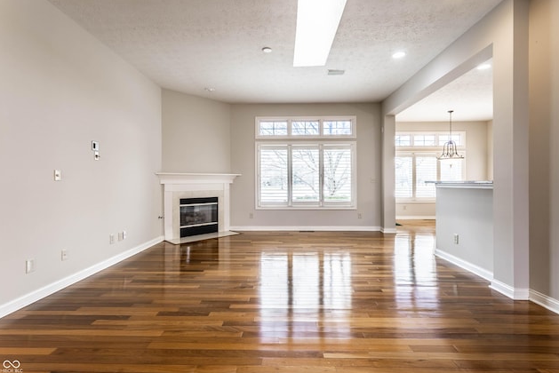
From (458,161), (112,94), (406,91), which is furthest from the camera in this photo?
(458,161)

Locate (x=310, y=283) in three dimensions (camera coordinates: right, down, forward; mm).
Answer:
(339, 1063, 2968)

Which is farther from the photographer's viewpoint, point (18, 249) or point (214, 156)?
point (214, 156)

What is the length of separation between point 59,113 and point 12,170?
0.82 m

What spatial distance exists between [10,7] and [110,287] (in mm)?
2729

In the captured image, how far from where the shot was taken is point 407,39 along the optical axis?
347 centimetres

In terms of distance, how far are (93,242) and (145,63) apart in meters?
2.70

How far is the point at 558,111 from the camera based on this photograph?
2.32 m

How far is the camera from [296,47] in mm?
3715

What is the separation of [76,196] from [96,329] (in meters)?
1.72

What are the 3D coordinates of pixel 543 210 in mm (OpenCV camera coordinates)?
(2355, 218, 2433)

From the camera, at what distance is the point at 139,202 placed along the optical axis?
176 inches

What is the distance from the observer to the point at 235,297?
2.63 meters

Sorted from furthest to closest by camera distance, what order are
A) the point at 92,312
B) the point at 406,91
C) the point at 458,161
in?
the point at 458,161
the point at 406,91
the point at 92,312

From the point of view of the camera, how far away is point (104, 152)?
359 centimetres

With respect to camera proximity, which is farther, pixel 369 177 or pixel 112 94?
pixel 369 177

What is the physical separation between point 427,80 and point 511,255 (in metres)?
2.77

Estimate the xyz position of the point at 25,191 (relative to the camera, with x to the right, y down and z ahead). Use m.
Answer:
(-2.30, 0.04, 2.46)

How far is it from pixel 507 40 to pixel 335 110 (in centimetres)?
381

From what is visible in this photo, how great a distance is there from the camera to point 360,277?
124 inches

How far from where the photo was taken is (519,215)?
2528mm

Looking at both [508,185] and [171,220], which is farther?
[171,220]

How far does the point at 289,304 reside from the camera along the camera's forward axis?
2.47 metres
